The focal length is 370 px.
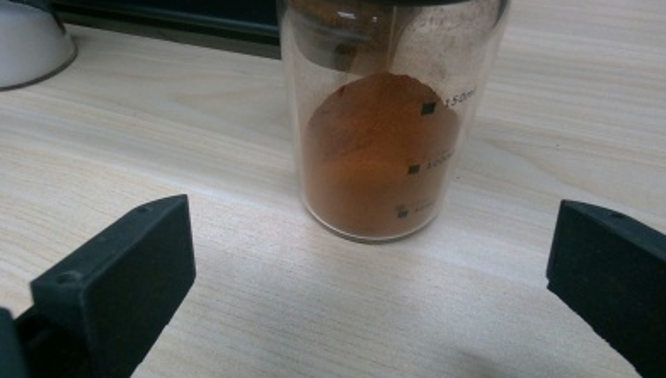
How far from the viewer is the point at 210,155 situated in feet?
0.717

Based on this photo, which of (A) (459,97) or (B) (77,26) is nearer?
(A) (459,97)

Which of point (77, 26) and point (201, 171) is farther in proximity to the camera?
point (77, 26)

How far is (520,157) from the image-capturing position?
216 mm

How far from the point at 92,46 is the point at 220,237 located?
24.2cm

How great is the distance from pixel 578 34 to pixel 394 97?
297 millimetres

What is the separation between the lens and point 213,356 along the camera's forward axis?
0.144 metres

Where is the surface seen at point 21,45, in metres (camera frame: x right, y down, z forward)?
(-0.217, -0.100, 0.256)

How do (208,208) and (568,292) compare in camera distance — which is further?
(208,208)

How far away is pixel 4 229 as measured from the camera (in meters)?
0.185

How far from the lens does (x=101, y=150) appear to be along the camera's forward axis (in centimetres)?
22.2

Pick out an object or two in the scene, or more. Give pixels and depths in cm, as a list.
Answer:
- tabletop [569,82]: 26.7 cm

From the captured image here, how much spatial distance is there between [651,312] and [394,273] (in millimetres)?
104

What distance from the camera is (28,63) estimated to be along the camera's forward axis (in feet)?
0.873

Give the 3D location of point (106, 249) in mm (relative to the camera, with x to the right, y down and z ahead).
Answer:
(-40, 11, 65)

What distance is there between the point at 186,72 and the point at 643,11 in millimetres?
422

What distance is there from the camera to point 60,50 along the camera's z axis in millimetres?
280

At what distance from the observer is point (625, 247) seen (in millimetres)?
73
